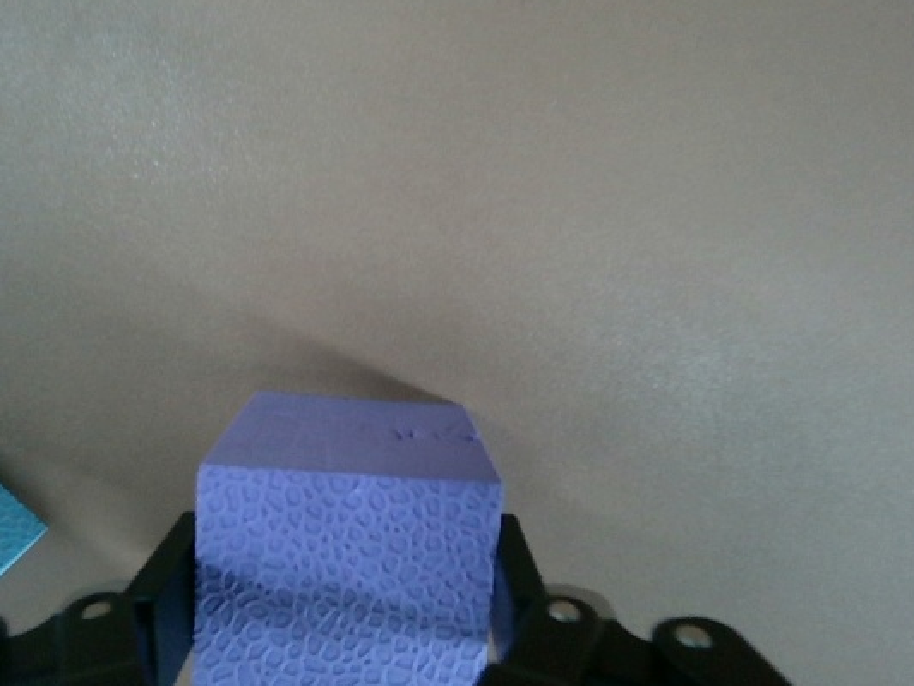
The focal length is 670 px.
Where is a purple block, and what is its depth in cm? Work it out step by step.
Pixel: (347, 513)
Endpoints: (198, 555), (493, 563)
Size in pixels = sqrt((493 - 198)^2 + (563 - 555)^2) = 295 px
Real size: about 5.8 cm
Depth = focal length * real size / size in pixels = 670 * 5.8 / 295 = 13.2 cm
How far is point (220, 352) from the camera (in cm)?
18.7
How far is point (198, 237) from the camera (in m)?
0.183
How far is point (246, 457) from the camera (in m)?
0.136
